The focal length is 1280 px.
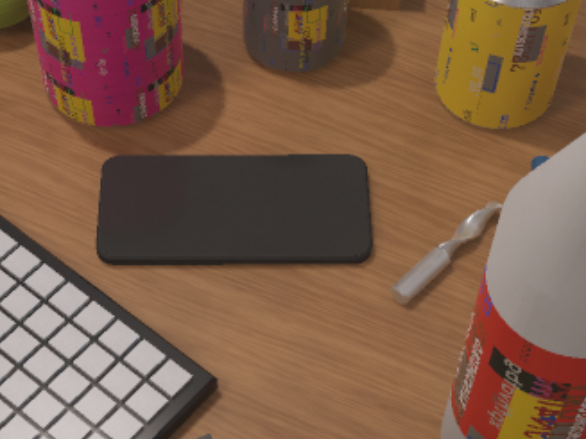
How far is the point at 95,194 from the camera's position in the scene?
2.496 feet

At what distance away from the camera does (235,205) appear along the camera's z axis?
0.749 m

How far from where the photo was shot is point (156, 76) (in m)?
0.767

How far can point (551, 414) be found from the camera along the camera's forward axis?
57.1 cm

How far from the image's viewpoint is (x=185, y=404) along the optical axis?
66.4 cm

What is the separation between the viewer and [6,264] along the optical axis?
0.708 m

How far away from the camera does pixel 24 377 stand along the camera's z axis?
666 mm
